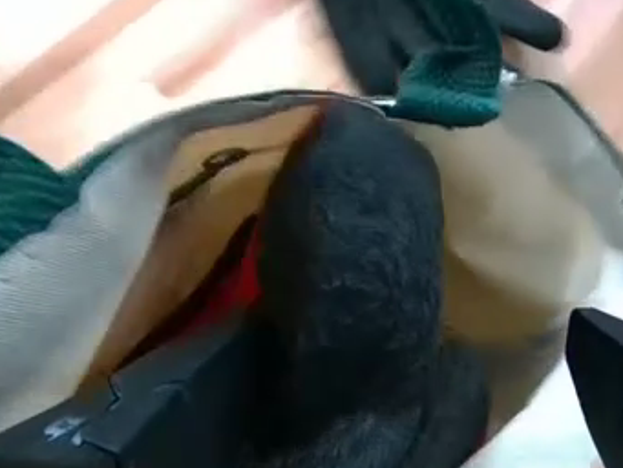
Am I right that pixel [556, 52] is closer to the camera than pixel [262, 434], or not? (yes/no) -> no
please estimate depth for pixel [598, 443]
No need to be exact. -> 9 cm
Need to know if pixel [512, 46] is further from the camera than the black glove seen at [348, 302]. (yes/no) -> yes
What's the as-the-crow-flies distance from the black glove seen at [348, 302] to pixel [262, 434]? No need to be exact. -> 3 cm
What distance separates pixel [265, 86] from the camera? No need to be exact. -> 30 cm
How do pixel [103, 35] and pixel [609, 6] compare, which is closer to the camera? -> pixel [103, 35]
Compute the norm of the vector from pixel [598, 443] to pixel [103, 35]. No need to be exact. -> 28 cm
